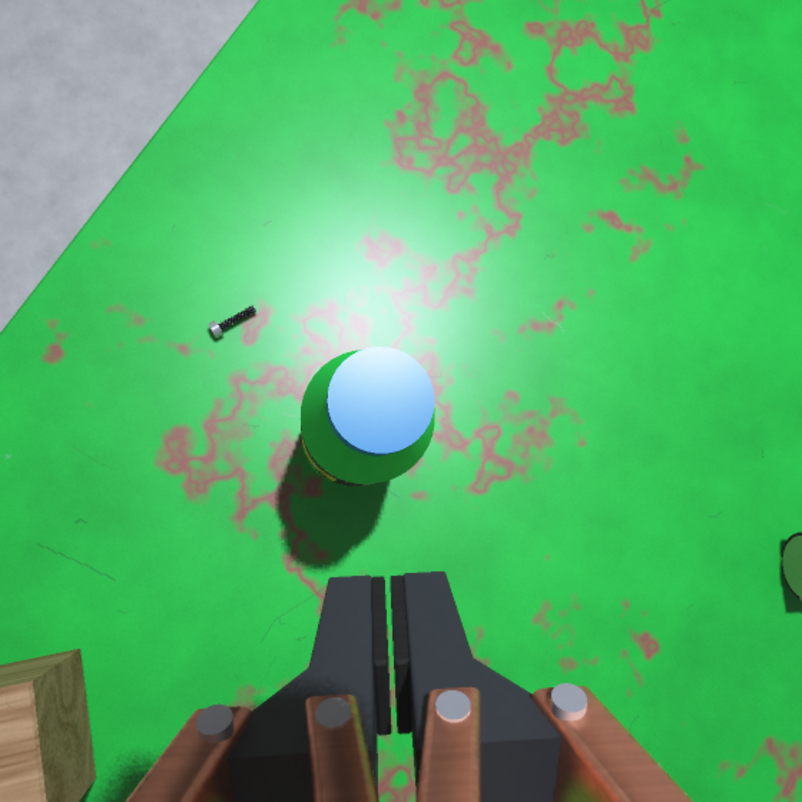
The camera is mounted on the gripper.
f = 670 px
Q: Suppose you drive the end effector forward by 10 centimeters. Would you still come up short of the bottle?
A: No
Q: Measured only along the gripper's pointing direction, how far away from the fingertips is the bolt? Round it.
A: Approx. 21 centimeters.
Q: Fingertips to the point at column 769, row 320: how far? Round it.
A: Looks like 32 centimeters.
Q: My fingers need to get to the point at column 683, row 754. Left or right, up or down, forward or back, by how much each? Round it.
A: That's 14 centimeters to the right, 20 centimeters down and 12 centimeters forward.
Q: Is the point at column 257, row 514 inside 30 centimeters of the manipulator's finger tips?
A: Yes
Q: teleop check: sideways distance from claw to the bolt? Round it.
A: Should be 7 centimeters to the left.
